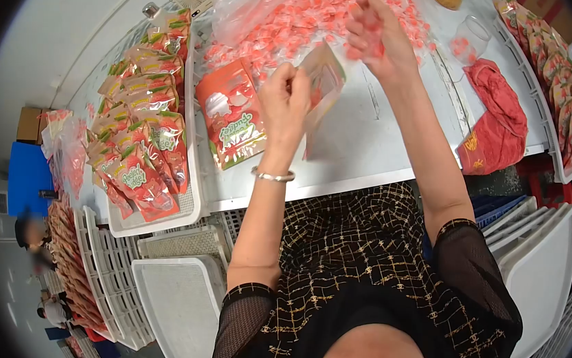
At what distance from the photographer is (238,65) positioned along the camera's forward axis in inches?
18.48

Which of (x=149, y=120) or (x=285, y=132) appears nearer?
(x=285, y=132)

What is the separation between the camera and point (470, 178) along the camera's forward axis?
33.45 inches

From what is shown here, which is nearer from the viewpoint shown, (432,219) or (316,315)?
(316,315)

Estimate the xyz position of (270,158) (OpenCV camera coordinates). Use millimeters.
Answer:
(-19, -25, 252)

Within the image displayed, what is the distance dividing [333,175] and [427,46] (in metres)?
0.448

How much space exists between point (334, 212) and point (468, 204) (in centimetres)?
37.8

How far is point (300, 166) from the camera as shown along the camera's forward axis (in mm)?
463

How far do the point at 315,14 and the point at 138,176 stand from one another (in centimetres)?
63.0

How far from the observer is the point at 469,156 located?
13.61 inches

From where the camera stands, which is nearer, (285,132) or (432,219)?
(285,132)

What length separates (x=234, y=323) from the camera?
0.202 metres

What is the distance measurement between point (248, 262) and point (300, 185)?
0.707 feet

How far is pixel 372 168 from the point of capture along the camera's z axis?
0.427m

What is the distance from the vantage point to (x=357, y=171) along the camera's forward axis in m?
0.431

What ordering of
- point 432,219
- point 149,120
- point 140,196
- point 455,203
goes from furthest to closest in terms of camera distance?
point 140,196, point 149,120, point 432,219, point 455,203

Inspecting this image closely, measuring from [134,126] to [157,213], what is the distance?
25.4 centimetres

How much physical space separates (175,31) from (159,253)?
3.013 feet

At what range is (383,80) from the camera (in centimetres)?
21.8

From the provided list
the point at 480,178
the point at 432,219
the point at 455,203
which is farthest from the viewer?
the point at 480,178

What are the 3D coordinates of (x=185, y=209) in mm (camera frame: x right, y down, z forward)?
(-265, 80, 506)

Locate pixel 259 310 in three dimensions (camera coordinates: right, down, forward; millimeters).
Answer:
(-34, 160, 221)

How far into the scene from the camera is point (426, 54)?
1.278ft
